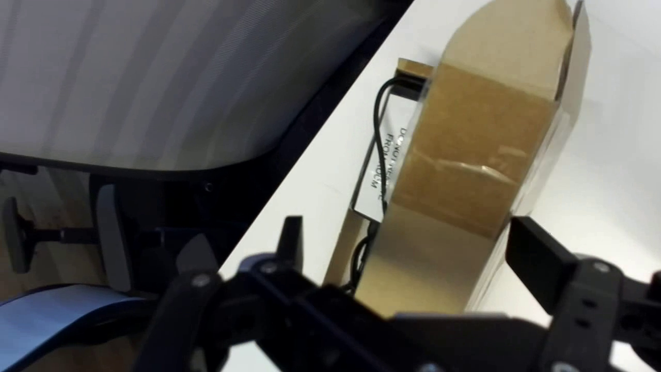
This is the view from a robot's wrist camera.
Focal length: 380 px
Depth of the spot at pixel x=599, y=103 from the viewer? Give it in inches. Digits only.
10.0
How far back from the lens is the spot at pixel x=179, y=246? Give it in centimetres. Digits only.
93.1
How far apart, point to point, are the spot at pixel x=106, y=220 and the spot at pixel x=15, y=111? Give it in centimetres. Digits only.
44.4
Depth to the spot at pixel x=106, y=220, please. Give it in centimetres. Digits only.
83.5
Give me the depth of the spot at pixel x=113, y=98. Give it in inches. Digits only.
18.7
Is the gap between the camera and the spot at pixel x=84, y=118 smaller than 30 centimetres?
no
